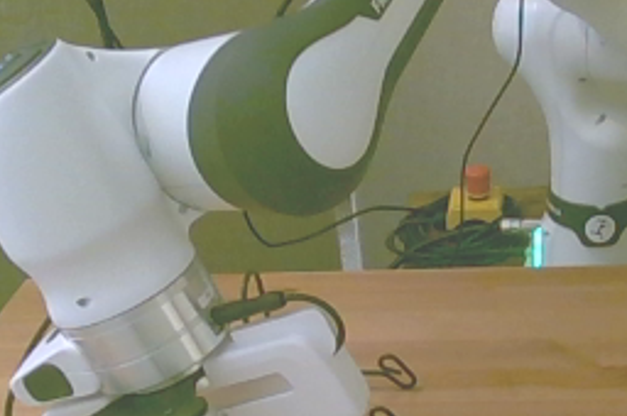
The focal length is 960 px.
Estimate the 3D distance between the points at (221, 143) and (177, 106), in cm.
4.5
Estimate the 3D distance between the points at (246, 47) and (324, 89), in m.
0.04
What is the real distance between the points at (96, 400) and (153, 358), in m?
0.06
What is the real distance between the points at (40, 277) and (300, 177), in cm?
14.9
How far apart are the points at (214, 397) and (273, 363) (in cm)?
4.9
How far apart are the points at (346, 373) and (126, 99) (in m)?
0.19
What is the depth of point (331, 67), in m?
0.48
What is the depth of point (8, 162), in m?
0.46
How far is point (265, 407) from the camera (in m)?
0.56
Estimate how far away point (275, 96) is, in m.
0.46
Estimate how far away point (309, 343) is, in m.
0.54
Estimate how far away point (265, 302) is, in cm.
53.5
